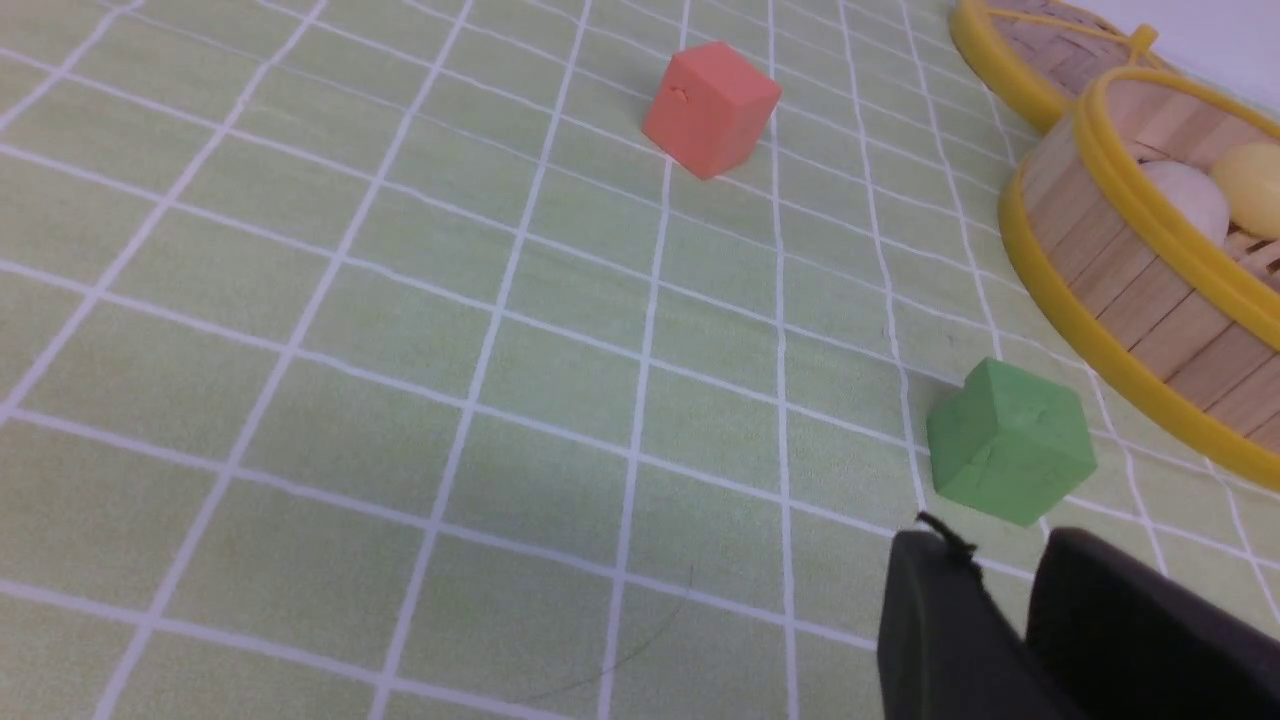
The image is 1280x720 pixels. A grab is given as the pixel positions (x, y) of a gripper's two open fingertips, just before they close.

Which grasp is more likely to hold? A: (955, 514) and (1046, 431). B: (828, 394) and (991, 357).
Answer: A

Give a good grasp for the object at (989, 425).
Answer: [[963, 372], [1002, 546]]

